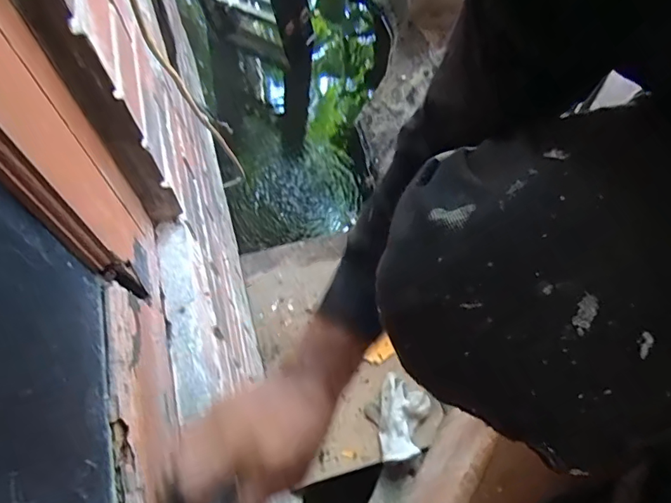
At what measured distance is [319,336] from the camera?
416 millimetres

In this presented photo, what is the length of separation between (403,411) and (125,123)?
738mm

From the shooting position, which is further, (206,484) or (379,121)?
(379,121)

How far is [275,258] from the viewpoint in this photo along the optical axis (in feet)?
3.610

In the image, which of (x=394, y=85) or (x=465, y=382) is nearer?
(x=465, y=382)

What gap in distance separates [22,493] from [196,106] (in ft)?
2.052

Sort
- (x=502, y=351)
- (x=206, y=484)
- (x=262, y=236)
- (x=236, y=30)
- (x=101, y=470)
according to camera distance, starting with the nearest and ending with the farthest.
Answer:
(x=502, y=351) < (x=101, y=470) < (x=206, y=484) < (x=262, y=236) < (x=236, y=30)

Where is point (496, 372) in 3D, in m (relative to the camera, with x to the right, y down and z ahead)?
(0.063, 0.047, 0.195)

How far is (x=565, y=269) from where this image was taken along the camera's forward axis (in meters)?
0.186

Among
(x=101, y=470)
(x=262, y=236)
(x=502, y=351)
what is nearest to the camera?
(x=502, y=351)

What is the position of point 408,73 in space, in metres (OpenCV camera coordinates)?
(0.210, -0.516, 1.441)

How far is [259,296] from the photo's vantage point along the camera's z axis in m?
1.064

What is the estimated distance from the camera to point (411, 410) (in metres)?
0.955

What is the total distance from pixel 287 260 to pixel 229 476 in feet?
2.494

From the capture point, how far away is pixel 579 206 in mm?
194

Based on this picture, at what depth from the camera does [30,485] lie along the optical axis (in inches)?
9.31

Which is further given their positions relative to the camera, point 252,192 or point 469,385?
point 252,192

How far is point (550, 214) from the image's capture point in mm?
192

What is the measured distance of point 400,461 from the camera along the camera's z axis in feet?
3.043

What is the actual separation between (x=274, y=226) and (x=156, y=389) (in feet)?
2.848

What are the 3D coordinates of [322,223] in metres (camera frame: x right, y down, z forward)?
(-0.034, -0.072, 1.291)

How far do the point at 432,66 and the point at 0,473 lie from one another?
4.673ft

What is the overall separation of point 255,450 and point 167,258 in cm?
24.0
